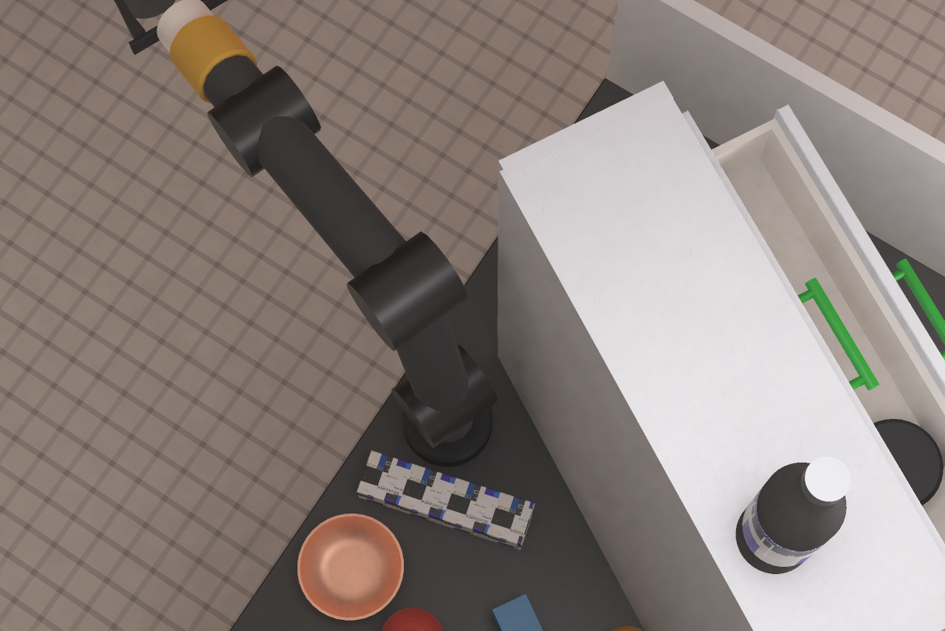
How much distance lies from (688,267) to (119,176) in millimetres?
1617

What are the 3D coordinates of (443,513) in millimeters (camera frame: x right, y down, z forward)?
(-32, 218, 1945)

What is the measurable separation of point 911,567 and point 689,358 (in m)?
0.236

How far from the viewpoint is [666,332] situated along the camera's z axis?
1422 mm

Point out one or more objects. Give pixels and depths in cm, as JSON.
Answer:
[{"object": "box", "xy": [446, 500], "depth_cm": 194.9}, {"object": "bowl", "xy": [350, 567], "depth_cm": 196.4}]

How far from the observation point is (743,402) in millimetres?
1405

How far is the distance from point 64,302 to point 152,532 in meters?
0.400

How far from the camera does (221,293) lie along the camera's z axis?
9.189 ft

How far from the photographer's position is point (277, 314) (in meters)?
2.790

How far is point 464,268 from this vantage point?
2.808 metres

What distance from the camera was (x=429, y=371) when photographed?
1.748 meters

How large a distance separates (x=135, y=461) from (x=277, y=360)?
0.268 metres

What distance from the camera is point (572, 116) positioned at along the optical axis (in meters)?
2.879

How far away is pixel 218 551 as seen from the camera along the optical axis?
268.6 cm

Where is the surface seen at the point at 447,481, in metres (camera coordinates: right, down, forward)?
(-0.027, 0.184, 1.955)

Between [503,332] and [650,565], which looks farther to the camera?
[503,332]

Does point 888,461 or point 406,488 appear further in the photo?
point 406,488

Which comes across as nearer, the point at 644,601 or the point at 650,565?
the point at 650,565
